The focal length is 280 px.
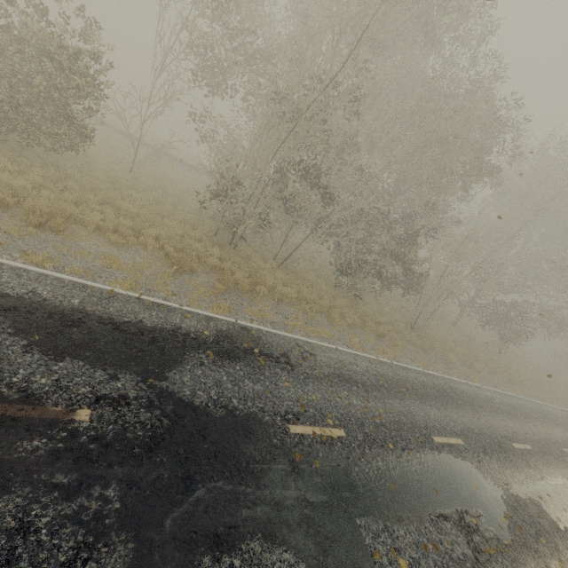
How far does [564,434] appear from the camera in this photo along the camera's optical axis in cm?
1487

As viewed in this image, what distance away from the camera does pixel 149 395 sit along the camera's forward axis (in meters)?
4.78

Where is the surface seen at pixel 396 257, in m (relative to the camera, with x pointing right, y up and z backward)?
(6.15, 1.43, -15.56)

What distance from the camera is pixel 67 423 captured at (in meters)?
3.80

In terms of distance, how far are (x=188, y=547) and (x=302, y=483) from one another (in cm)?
205

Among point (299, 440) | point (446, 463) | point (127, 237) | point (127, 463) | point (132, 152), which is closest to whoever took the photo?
point (127, 463)

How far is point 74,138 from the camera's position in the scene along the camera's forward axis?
1147 cm

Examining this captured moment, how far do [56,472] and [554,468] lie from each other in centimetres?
1525

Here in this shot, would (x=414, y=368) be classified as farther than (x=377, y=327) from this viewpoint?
No

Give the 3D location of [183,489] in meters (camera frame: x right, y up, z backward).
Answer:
(-1.36, -2.77, -3.83)

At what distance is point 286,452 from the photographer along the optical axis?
5172 millimetres

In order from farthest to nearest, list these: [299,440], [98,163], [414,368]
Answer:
[98,163], [414,368], [299,440]

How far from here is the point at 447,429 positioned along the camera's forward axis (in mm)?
8977

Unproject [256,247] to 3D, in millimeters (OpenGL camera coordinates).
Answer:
(-1524, 2073, -15984)

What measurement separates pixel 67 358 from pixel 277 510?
13.3 feet

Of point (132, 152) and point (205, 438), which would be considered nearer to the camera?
point (205, 438)

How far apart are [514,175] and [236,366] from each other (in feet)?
87.0

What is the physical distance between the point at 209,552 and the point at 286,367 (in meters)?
4.33

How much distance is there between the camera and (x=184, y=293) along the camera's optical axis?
338 inches

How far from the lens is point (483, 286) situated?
68.4 feet

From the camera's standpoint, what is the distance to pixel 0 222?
23.7ft

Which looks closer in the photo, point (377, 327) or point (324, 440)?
point (324, 440)

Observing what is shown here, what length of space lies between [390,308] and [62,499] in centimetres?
2027
